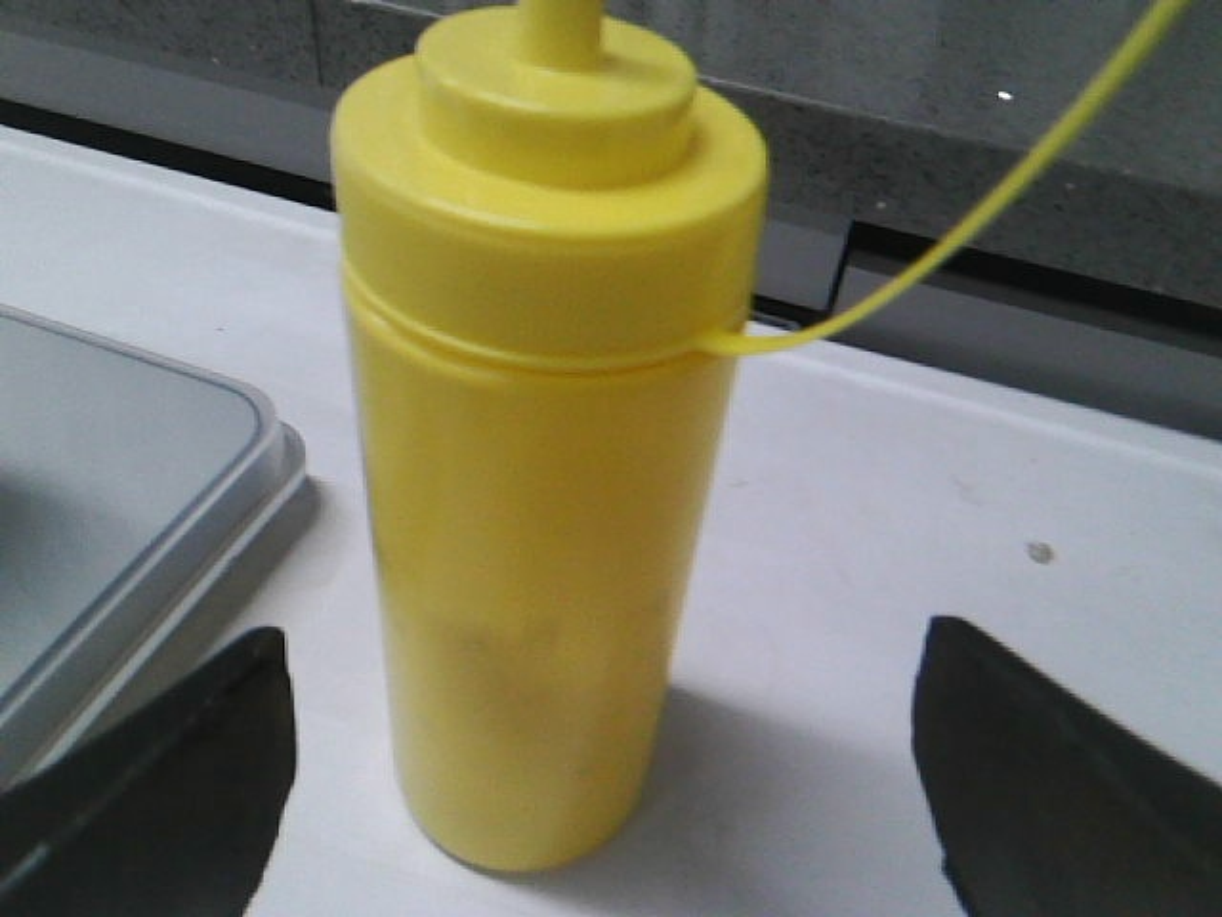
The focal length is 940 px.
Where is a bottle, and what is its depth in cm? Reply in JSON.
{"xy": [545, 440], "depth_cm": 12.8}
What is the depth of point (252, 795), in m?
0.091
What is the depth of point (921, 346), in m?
0.395
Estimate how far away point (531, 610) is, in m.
0.152
